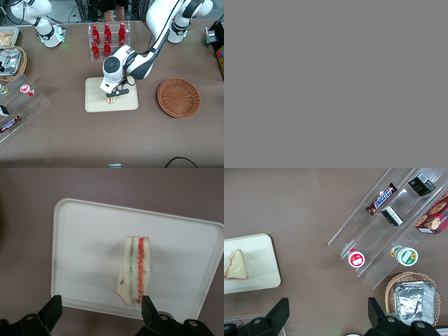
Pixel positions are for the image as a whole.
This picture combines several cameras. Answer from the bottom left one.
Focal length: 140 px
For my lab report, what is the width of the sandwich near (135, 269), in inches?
2.3 in.
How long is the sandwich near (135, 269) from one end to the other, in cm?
14.6 cm.
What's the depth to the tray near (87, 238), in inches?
12.4 in.
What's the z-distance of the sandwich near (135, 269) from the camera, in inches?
10.2 in.
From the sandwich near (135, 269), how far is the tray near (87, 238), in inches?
5.3 in.
